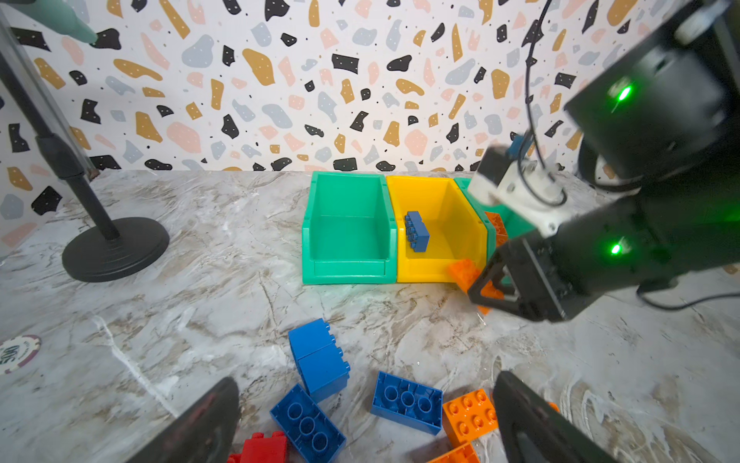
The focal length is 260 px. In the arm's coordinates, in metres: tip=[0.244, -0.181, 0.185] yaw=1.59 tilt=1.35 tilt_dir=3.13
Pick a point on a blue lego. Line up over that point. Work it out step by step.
Blue lego: pixel (407, 402)
Going straight down, the gripper lands: below the picture
Offset right in the picture ≈ 0.060 m
Offset up in the picture ≈ 0.057 m
Picture right, in the arm's axes = (cos(yaw), sin(yaw)) = (cos(1.59), sin(1.59)) = (-0.019, 1.000)
Picture up, in the arm's axes = (-sin(yaw), cos(yaw)) = (-1.000, -0.019)
Move = offset right × picture right + offset up × picture up = 0.060 × (-0.019, 1.000) + 0.057 × (-1.000, -0.019) = (-0.058, 0.059) m
Goal = tip + move = (0.244, -0.181) + (-0.058, 0.059) = (0.186, -0.122) m
Length of the move = √((-0.058)² + 0.059²) = 0.083 m
Lined up already (within 0.02 m)? 0.083 ≥ 0.02, so no
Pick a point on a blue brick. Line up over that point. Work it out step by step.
Blue brick: pixel (417, 234)
Going straight down, the gripper lands: below the picture
Offset right in the picture ≈ 0.098 m
Offset up in the picture ≈ 0.271 m
Picture right, in the arm's axes = (cos(yaw), sin(yaw)) = (cos(1.59), sin(1.59)) = (-0.019, 1.000)
Picture up, in the arm's axes = (-sin(yaw), cos(yaw)) = (-1.000, -0.019)
Move = offset right × picture right + offset up × picture up = 0.098 × (-0.019, 1.000) + 0.271 × (-1.000, -0.019) = (-0.273, 0.093) m
Goal = tip + move = (0.244, -0.181) + (-0.273, 0.093) = (-0.029, -0.088) m
Length of the move = √((-0.273)² + 0.093²) = 0.288 m
Lined up already (within 0.02 m)? 0.288 ≥ 0.02, so no
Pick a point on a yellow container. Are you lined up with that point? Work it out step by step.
Yellow container: pixel (458, 235)
Going straight down, the gripper lands: below the picture
Offset right in the picture ≈ 0.164 m
Offset up in the picture ≈ 0.273 m
Picture right, in the arm's axes = (cos(yaw), sin(yaw)) = (cos(1.59), sin(1.59)) = (-0.019, 1.000)
Picture up, in the arm's axes = (-sin(yaw), cos(yaw)) = (-1.000, -0.019)
Move = offset right × picture right + offset up × picture up = 0.164 × (-0.019, 1.000) + 0.273 × (-1.000, -0.019) = (-0.276, 0.159) m
Goal = tip + move = (0.244, -0.181) + (-0.276, 0.159) = (-0.032, -0.022) m
Length of the move = √((-0.276)² + 0.159²) = 0.319 m
Lined up (within 0.02 m)? 0.319 ≥ 0.02, so no
